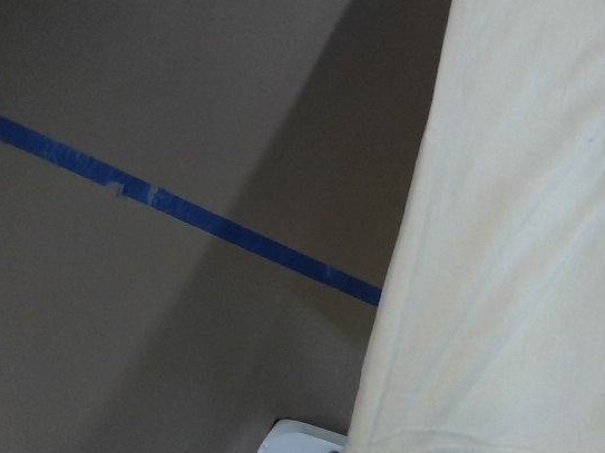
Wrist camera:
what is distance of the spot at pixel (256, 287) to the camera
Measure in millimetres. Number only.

270

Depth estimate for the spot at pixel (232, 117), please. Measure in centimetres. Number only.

25.4

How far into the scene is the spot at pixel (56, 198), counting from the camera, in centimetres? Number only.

24.3

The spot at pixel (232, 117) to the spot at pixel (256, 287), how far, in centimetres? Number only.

8.7

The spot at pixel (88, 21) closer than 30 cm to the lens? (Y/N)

Y.

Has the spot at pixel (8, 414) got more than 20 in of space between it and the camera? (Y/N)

N.

